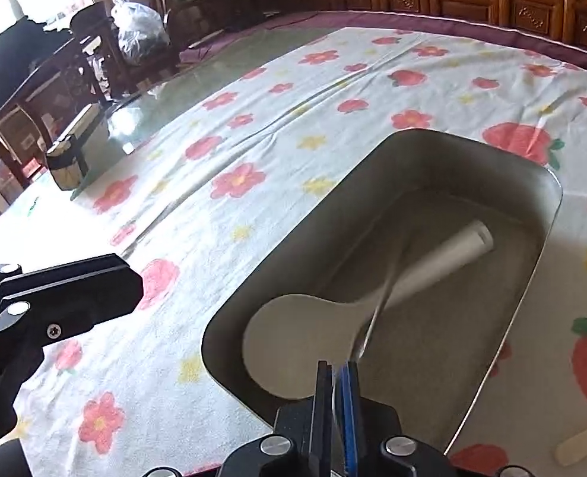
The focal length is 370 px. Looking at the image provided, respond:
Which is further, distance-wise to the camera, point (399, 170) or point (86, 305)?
point (399, 170)

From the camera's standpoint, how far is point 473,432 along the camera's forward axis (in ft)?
0.481

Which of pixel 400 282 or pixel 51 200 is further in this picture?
pixel 51 200

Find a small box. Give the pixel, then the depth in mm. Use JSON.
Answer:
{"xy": [72, 157], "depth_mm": 466}

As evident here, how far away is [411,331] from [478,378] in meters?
0.048

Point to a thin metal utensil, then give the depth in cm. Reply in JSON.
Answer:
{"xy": [376, 314], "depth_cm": 20.3}

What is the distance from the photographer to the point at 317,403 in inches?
3.70

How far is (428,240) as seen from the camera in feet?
0.781

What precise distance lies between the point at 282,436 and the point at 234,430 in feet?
0.408

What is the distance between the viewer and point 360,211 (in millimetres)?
241

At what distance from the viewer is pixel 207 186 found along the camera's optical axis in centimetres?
36.0

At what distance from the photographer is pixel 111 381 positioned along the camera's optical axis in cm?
22.8

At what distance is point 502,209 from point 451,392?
140 mm

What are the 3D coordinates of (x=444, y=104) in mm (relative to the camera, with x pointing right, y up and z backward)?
(162, 153, -364)

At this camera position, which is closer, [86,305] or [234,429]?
[86,305]

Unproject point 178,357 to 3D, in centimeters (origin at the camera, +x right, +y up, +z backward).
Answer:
(-7.9, -7.7, -22.8)

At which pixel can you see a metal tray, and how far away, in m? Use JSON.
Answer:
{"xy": [525, 272], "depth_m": 0.199}

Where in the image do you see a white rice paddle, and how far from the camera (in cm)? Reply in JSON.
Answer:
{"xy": [312, 329], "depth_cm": 18.5}

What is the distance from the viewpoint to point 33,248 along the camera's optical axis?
409mm

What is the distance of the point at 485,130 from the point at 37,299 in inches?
14.50

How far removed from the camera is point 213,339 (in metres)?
0.169
